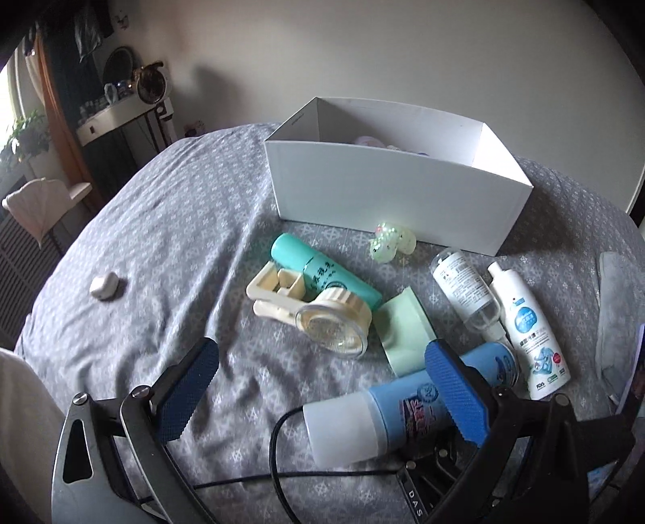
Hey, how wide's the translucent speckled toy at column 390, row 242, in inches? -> 2.0 in
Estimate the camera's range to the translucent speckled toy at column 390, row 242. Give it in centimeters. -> 25.2 cm
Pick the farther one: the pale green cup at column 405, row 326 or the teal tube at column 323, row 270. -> the teal tube
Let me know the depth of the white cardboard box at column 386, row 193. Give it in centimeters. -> 23.4 cm
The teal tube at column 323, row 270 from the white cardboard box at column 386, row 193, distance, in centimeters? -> 9.9 cm
